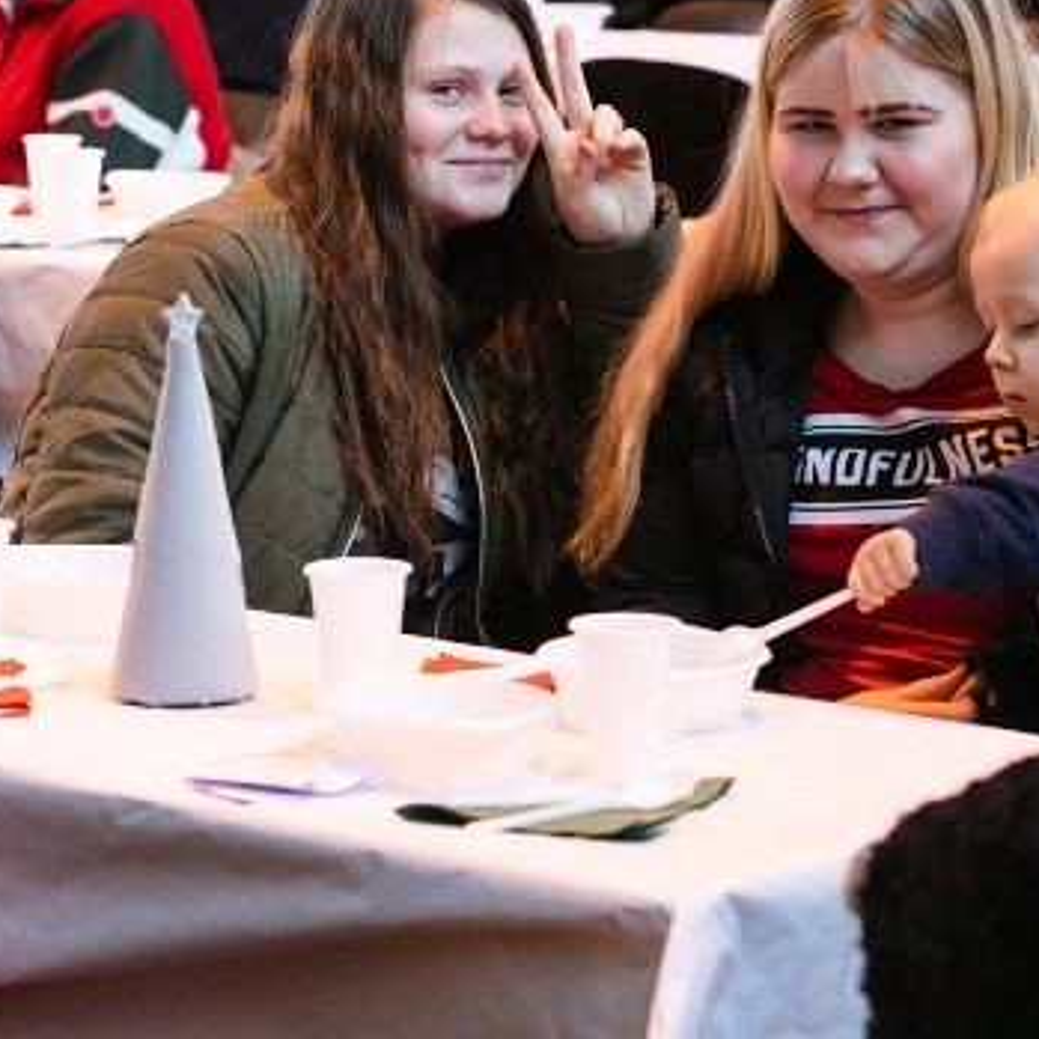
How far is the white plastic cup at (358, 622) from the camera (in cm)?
278.1
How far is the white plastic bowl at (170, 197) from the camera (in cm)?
519.5
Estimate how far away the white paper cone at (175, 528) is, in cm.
274.6
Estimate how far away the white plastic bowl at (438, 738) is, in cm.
252.7
